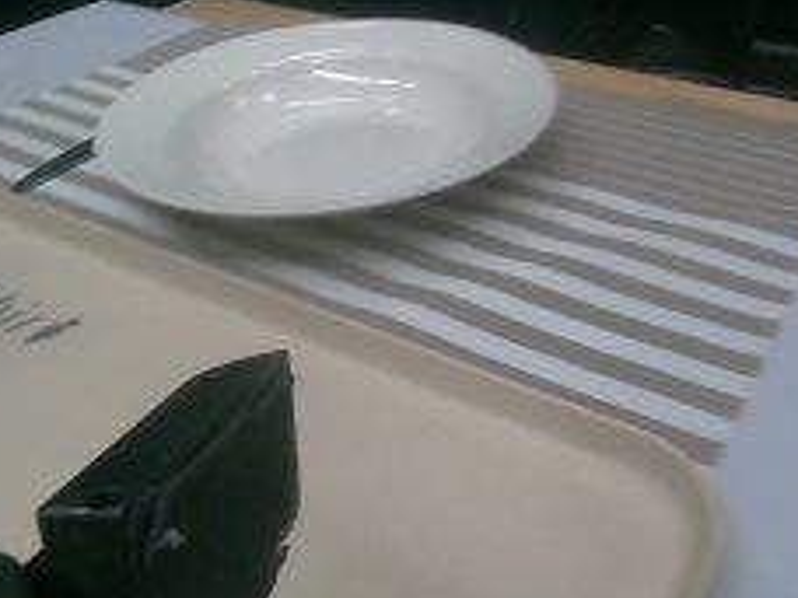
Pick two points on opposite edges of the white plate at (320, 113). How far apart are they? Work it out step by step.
Physical size: about 20.9 cm
Edge pixels: (97, 147), (559, 89)
Size in the image = sqrt((559 - 97)^2 + (147 - 89)^2) = 466 px
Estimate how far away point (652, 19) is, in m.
1.982
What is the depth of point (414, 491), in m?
0.228
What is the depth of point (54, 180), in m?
0.379
